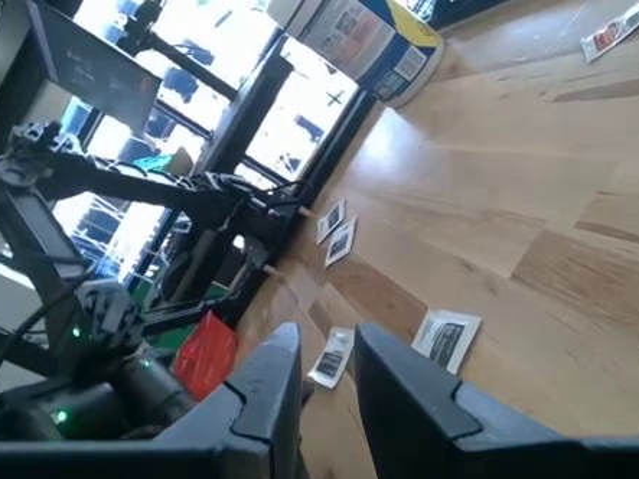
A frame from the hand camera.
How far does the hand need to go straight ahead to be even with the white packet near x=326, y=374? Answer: 27.1 centimeters
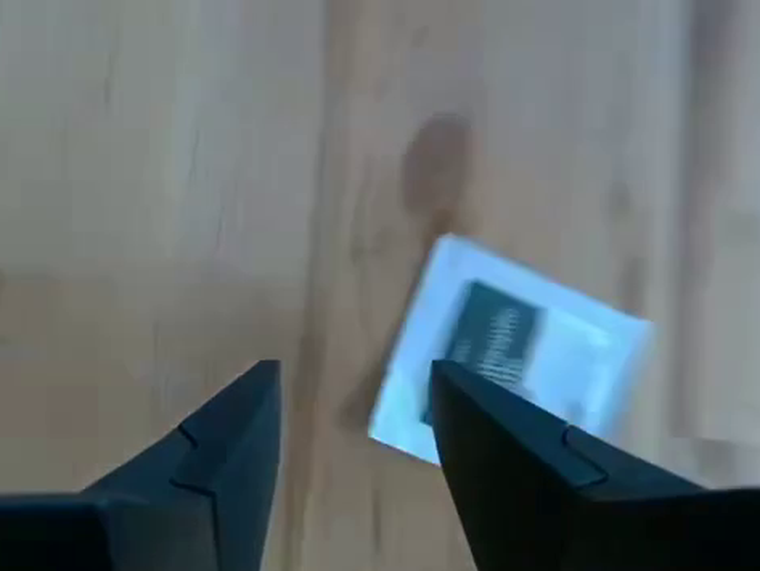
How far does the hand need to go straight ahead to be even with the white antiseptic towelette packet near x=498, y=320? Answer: 2.3 centimeters
